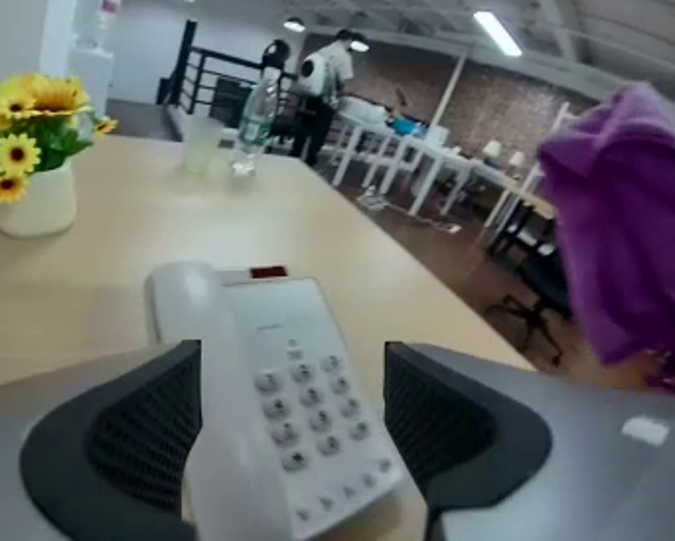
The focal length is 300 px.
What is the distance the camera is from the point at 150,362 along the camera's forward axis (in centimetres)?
7.0

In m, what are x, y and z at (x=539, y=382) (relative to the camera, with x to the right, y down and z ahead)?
(0.046, 0.027, 0.064)

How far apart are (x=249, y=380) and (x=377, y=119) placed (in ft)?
11.437

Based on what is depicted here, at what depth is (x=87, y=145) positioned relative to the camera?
0.265 metres

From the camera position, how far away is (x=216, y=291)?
224 millimetres

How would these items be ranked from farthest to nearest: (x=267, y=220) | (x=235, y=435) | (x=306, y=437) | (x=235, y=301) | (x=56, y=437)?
(x=267, y=220), (x=235, y=301), (x=306, y=437), (x=235, y=435), (x=56, y=437)

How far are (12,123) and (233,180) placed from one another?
425mm

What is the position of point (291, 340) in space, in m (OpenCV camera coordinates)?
(-0.036, 0.058, 0.243)

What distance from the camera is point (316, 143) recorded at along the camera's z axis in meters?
2.993

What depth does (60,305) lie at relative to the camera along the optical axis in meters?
0.209

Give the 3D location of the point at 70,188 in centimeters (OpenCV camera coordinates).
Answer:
(-31.1, -8.3, 25.5)

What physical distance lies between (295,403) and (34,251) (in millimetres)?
310

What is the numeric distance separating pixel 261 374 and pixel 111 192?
1.211 feet

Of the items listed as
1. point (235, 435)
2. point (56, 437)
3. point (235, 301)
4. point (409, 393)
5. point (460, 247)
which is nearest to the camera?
point (56, 437)

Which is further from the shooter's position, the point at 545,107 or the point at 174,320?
the point at 545,107

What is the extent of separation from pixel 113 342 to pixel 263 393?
140 mm

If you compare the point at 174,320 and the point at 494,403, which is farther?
the point at 174,320

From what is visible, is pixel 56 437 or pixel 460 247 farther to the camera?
pixel 460 247

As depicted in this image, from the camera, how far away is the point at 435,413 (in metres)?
0.074

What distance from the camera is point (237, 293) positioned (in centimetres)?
23.8

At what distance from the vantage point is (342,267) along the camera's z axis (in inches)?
18.51

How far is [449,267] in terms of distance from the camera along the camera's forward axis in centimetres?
295.8

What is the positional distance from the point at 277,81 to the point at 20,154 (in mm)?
509
